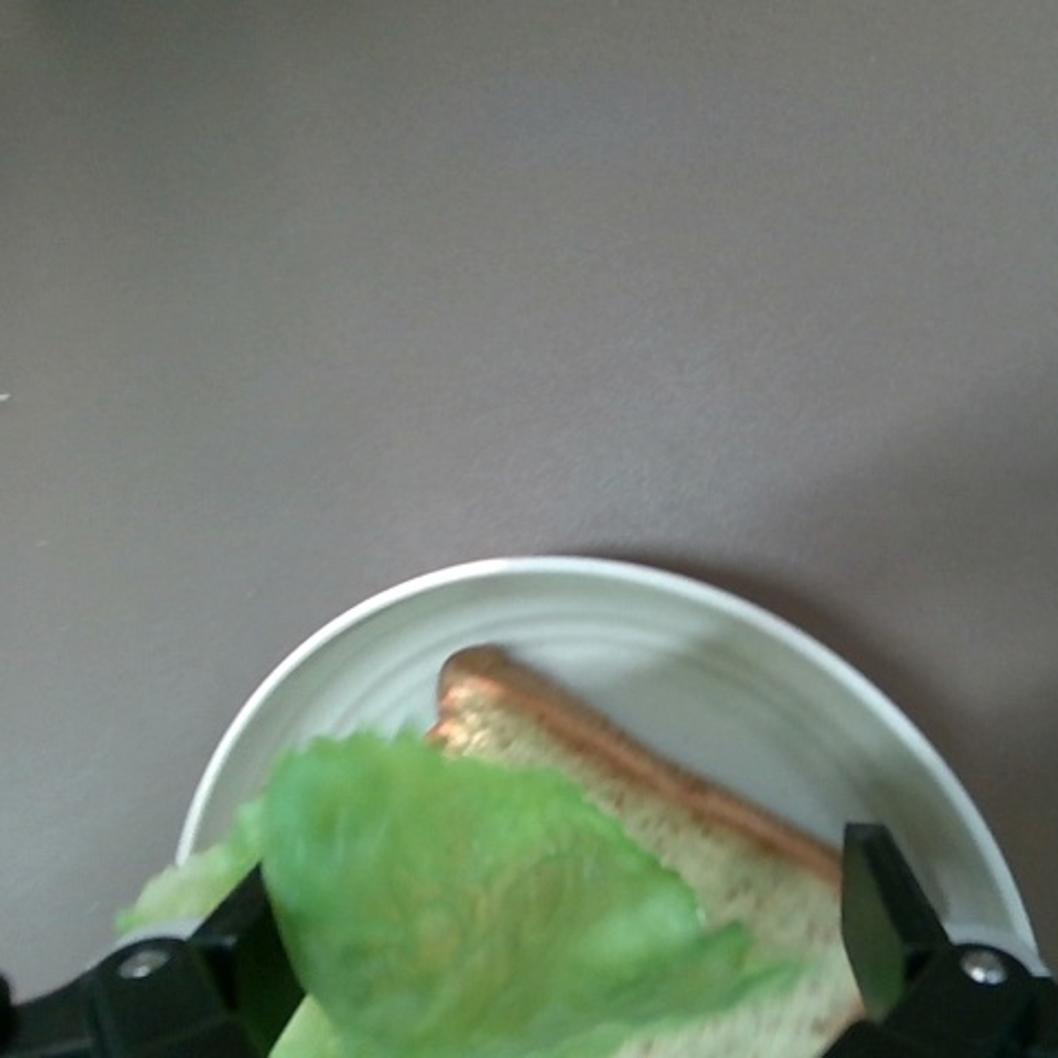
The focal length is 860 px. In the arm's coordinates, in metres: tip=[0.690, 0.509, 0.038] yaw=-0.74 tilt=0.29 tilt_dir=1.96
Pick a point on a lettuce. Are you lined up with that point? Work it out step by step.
Lettuce: at (466, 893)
Spot straight below the gripper: (601, 843)
Gap right in the picture ~ -0.010 m
Gap up in the picture ~ 0.004 m
Picture right, in the arm's axes = (cos(yaw), sin(yaw)) = (cos(-0.74), sin(-0.74)) = (0.738, -0.674)
Picture up, in the arm's axes = (-sin(yaw), cos(yaw)) = (0.674, 0.738)
Move = gap right * picture right + gap up * picture up = -0.010 * (0.738, -0.674) + 0.004 * (0.674, 0.738) = (-0.005, 0.010) m
Goal = tip + move = (0.690, 0.509) + (-0.005, 0.010) = (0.685, 0.519) m
Length of the move = sqrt((-0.005)**2 + 0.010**2) = 0.011 m
Lined up (within 0.02 m)? 0.011 < 0.02, so yes
